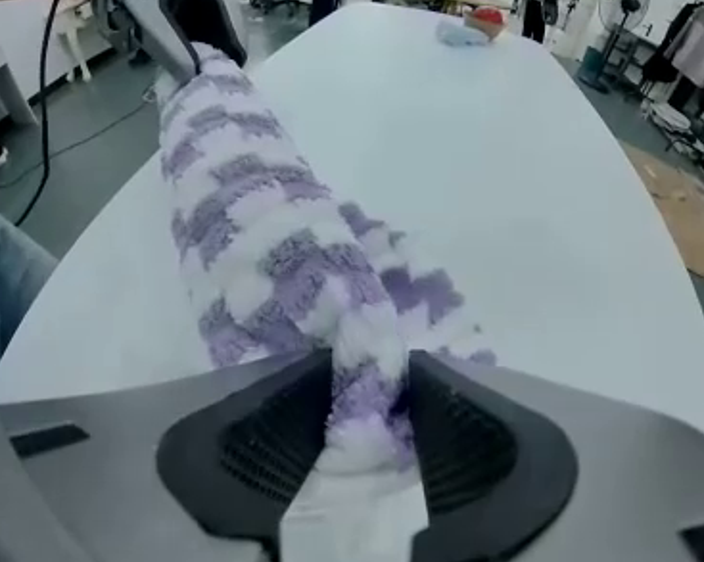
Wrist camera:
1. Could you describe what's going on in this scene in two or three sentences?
A gripper with black pads pinches one end of a fluffy patterned cloth above a large white table, while another gripper holds the cloth at the far end. A small bowl with something red in it sits near the far edge of the table. The room behind looks like a workspace, with a fan, hanging clothes and cables on the floor.
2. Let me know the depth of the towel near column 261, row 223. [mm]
roughly 126 mm
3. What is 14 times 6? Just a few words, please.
84
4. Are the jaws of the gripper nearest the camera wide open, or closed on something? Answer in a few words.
Closed on something
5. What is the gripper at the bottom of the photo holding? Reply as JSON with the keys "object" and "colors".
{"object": "fluffy cloth", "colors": ["purple", "white"]}
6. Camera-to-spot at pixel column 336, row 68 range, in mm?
roughly 370 mm
